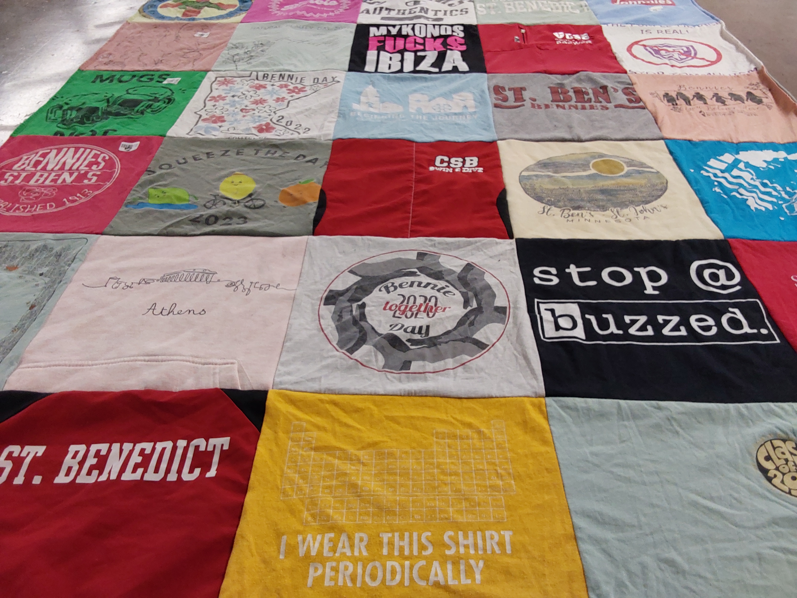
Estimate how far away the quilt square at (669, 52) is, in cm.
164.6
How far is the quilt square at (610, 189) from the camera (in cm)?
114.7
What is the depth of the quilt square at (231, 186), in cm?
116.4
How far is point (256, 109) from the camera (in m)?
1.41
